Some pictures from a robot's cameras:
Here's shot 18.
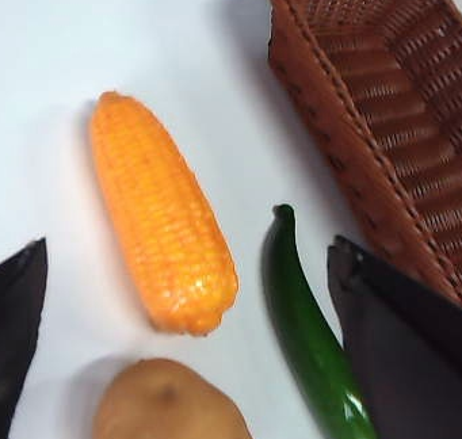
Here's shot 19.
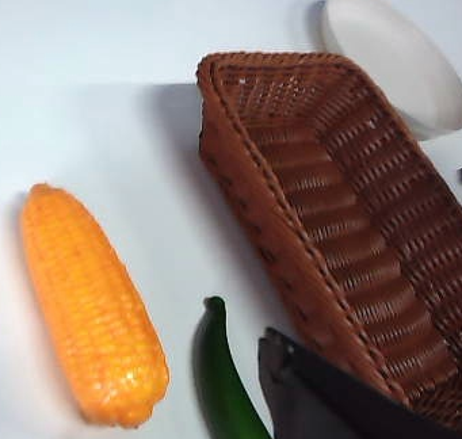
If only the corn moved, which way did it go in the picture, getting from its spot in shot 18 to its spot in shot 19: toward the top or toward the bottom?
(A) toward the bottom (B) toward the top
A

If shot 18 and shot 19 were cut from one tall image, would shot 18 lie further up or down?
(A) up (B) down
B

